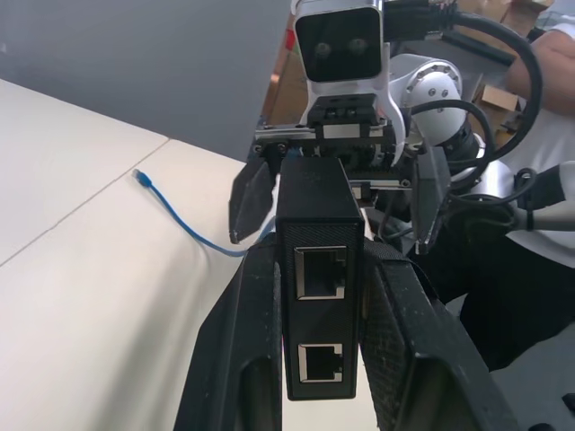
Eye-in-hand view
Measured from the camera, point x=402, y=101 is 28.0 centimetres away.
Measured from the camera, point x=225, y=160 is 63.7 centimetres away.
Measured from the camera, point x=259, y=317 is 6.3 centimetres away.
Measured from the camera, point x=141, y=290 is 31.6 centimetres away.
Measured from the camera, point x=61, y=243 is 33.1 centimetres away.
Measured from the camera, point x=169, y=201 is 45.6 centimetres away.
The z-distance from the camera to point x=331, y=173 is 11.5 centimetres.
